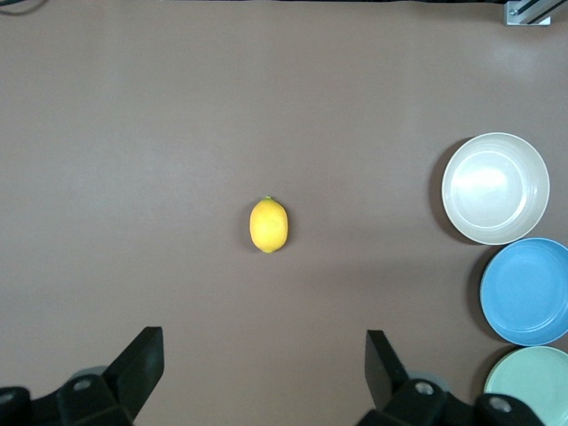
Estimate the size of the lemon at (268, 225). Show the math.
Real size ~ 9.3 cm
Opposite edges: (268, 196), (268, 252)
Apparent size = 252 - 196 = 56 px
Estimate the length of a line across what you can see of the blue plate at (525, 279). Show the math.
Real size ~ 19.3 cm
Opposite edges: (524, 240), (524, 345)
Apparent size = 345 - 240 = 105 px
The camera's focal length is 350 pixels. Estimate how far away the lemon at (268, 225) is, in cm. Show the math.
Depth = focal length * real size / apparent size = 350 * 9.3 / 56 = 58.1 cm
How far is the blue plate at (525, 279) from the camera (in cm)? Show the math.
Depth = focal length * real size / apparent size = 350 * 19.3 / 105 = 64.3 cm
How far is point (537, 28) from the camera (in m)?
0.616
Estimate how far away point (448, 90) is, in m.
0.611
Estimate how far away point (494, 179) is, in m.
0.616
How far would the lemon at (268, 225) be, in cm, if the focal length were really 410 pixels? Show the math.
Depth = focal length * real size / apparent size = 410 * 9.3 / 56 = 68.1 cm
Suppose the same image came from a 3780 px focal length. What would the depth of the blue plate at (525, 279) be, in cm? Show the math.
Depth = focal length * real size / apparent size = 3780 * 19.3 / 105 = 694.8 cm
